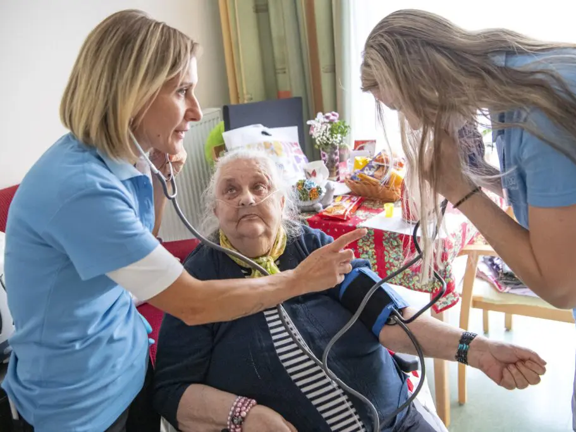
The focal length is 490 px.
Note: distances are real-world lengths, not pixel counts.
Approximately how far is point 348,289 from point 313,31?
2178mm

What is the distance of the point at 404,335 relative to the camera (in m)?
1.27

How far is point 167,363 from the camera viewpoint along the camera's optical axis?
3.99ft

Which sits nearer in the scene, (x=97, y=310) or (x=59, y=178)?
(x=59, y=178)

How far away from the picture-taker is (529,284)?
0.91 meters

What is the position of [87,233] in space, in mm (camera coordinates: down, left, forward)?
(28, 328, 792)

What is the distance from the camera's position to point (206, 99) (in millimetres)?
3307

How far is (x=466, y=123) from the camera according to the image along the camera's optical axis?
3.05ft

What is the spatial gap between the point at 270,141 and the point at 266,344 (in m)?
1.57

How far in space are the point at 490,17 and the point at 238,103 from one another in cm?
163

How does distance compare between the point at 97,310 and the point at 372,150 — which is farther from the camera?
the point at 372,150

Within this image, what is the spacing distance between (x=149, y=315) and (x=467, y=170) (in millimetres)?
1393

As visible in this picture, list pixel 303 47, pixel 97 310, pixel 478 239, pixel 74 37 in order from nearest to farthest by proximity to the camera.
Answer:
pixel 97 310
pixel 478 239
pixel 74 37
pixel 303 47

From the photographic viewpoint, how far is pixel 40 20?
83.0 inches

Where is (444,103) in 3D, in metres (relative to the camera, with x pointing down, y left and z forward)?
(-0.20, -0.27, 0.86)

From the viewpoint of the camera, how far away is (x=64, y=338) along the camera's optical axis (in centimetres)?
93

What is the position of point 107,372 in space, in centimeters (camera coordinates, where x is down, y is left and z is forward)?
(32, 37, 100)

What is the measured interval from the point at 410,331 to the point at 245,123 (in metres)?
1.97

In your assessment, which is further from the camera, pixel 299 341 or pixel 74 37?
pixel 74 37

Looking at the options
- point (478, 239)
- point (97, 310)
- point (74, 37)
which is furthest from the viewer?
point (74, 37)

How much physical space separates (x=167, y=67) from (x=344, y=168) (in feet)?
5.84

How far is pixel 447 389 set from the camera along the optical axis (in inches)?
75.7

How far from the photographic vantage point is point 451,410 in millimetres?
2026
